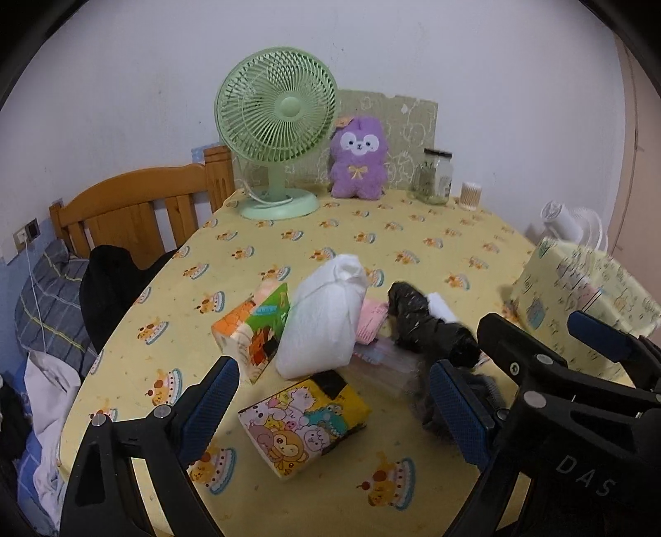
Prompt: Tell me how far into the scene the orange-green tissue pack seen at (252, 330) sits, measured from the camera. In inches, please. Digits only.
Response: 6.7

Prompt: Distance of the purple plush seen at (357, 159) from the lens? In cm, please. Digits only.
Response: 53.0

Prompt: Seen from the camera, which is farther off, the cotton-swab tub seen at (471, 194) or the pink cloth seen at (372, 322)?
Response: cotton-swab tub

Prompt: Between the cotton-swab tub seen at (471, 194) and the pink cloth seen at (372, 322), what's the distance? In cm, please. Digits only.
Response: 55.1

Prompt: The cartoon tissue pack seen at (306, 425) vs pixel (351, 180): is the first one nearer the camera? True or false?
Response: True

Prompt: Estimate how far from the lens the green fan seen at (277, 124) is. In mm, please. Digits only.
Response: 328

